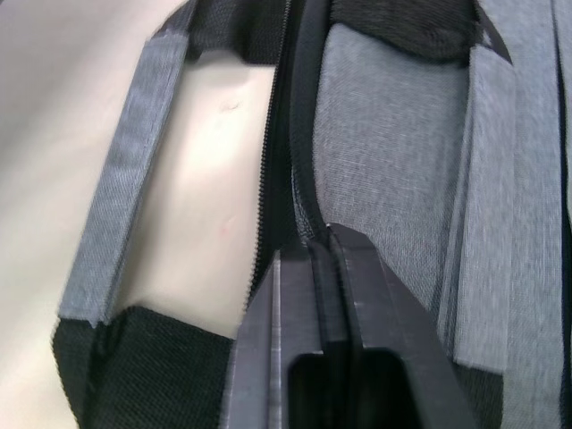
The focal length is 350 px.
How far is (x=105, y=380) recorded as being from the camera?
82mm

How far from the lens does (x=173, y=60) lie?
0.12 meters

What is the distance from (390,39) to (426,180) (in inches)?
2.03

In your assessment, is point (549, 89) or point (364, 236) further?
point (549, 89)

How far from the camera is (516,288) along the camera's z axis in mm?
95

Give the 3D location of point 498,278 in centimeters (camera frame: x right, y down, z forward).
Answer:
(5.7, 1.8, 9.4)

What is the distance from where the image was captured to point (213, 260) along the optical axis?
104 millimetres

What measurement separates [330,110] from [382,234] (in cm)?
4.2

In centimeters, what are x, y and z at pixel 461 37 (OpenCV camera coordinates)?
(6.3, -6.2, 12.4)

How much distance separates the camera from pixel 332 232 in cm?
8.6

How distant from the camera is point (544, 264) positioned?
98 millimetres

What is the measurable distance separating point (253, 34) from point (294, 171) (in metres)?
0.06

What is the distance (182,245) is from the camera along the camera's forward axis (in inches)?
4.17

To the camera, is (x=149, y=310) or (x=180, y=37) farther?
(x=180, y=37)

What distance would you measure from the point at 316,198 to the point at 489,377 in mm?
62

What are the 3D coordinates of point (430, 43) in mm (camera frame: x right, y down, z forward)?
(51, -59, 122)

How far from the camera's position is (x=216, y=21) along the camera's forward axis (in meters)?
0.13

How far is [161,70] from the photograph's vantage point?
0.12 meters

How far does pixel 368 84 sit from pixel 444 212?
49 mm

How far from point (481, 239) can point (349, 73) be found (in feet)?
0.22
